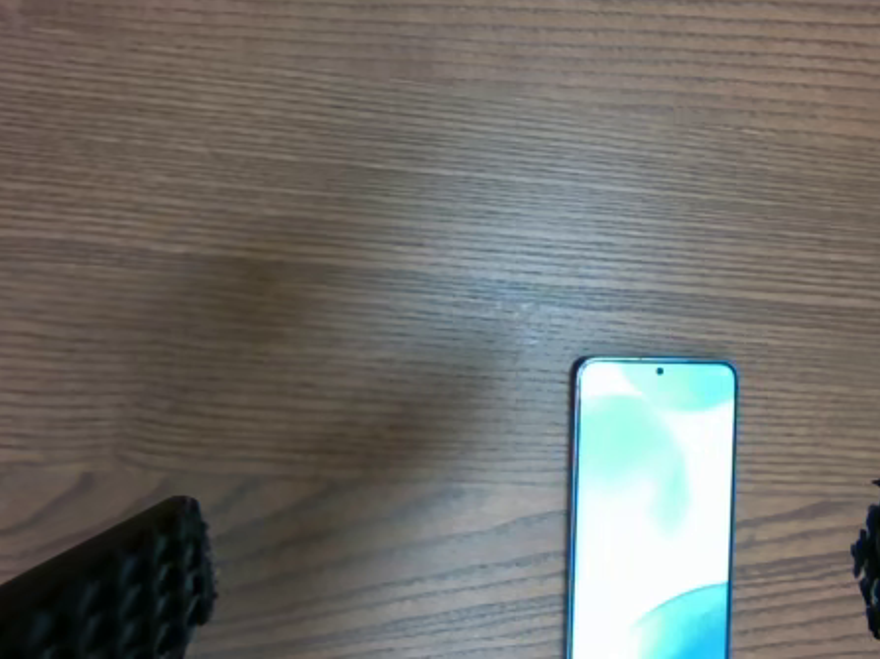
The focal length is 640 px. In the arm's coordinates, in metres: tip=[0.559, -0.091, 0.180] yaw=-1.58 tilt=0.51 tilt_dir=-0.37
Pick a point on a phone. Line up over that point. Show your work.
Phone: pixel (654, 404)
Going straight down, the gripper lands at: (432, 392)
Gap right in the image ~ 0.096 m
Gap up in the image ~ -0.005 m
Image right, in the arm's axes = (cos(yaw), sin(yaw)) = (cos(-1.58), sin(-1.58)) = (-0.009, -1.000)
Image up, in the arm's axes = (-sin(yaw), cos(yaw)) = (1.000, -0.009)
Move = gap right * image right + gap up * image up = 0.096 * (-0.009, -1.000) + (-0.005) * (1.000, -0.009) = (-0.006, -0.096) m
Goal = tip + move = (0.559, -0.091) + (-0.006, -0.096) = (0.553, -0.187) m
Length of the move = sqrt((-0.006)**2 + (-0.096)**2) = 0.096 m
Already lined up (within 0.02 m)? 0.096 >= 0.02, so no
